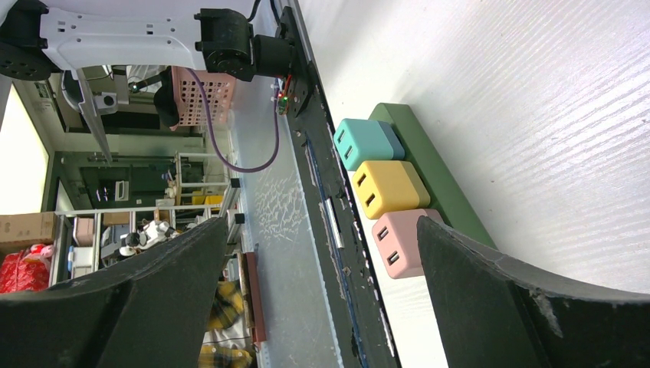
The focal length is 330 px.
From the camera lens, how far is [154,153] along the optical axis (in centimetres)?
481.0

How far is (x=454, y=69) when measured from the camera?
0.854 feet

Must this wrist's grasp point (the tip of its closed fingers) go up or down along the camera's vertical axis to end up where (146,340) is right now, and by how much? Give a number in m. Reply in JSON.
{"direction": "down", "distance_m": 0.022}

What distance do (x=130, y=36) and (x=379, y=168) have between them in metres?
0.393

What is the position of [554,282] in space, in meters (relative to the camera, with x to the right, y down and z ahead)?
(0.053, 0.022, 0.076)

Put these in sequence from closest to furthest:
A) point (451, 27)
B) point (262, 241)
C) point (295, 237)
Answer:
1. point (451, 27)
2. point (295, 237)
3. point (262, 241)

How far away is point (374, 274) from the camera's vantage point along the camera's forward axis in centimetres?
36.5

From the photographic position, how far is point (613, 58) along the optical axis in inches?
6.67

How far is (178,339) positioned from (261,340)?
68.0cm

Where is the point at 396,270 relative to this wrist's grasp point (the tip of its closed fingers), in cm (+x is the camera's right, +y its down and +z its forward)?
(4.8, 3.7, 5.8)

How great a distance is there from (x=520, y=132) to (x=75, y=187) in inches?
208.70

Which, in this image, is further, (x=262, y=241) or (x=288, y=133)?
(x=262, y=241)

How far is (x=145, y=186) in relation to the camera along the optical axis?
467.9 cm

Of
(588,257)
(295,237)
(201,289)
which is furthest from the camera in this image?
(295,237)

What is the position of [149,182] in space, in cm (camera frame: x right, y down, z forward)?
(-248.0, -4.6, 471.6)

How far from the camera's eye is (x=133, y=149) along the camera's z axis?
15.391 ft

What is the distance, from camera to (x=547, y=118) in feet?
0.652

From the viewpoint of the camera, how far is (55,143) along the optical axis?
13.919 ft

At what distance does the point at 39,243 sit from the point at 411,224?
4.301 m

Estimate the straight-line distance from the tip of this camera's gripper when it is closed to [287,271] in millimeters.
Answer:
473

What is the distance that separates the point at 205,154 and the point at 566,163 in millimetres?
5229

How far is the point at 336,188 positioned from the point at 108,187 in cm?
500.0

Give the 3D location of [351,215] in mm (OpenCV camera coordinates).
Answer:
(34, 37, 402)

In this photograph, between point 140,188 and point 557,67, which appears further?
point 140,188

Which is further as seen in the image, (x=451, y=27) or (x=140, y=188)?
(x=140, y=188)

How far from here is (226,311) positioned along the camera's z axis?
1116 millimetres

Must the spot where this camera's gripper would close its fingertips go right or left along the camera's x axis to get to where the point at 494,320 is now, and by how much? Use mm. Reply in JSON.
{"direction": "right", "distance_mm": 44}
